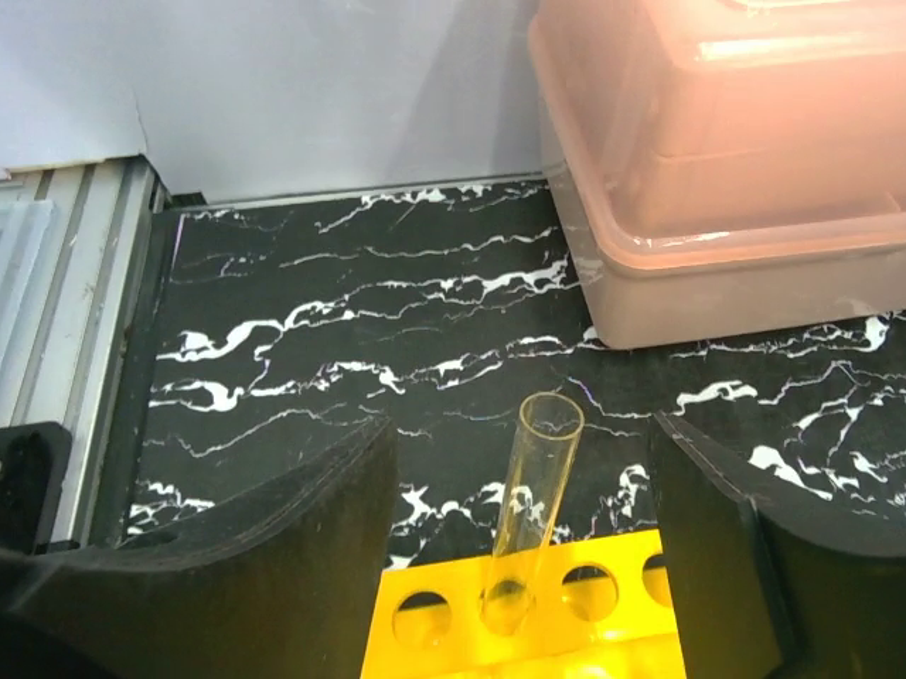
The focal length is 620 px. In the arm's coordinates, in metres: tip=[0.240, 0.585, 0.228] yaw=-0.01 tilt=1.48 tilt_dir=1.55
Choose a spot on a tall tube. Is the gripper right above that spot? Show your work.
Tall tube: pixel (504, 607)
Spot straight below the gripper: (496, 602)
Offset right in the picture ≈ 0.003 m
Offset up in the picture ≈ -0.022 m
Picture right, in the arm's axes = (cos(yaw), sin(yaw)) = (cos(-0.01), sin(-0.01)) = (1.000, -0.010)
Picture up, in the arm's axes = (-sin(yaw), cos(yaw)) = (0.010, 1.000)
Move = offset right * picture right + offset up * picture up = 0.003 * (1.000, -0.010) + (-0.022) * (0.010, 1.000) = (0.003, -0.022) m
Goal = tip + move = (0.240, 0.585) + (0.003, -0.022) = (0.243, 0.563) m
Length of the move = sqrt(0.003^2 + (-0.022)^2) = 0.022 m
Lined up (within 0.02 m)? 0.022 >= 0.02, so no
